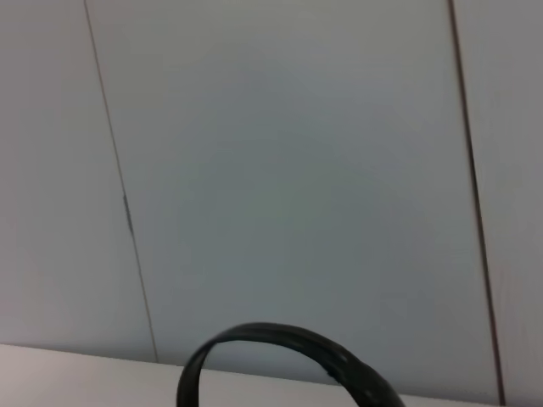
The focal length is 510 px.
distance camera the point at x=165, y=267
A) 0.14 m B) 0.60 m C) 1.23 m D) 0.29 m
B
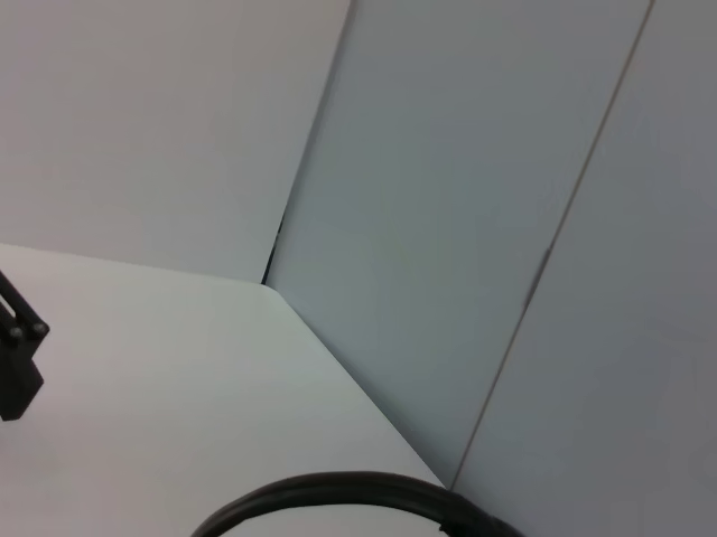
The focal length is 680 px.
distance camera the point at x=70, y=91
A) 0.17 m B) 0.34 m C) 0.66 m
C
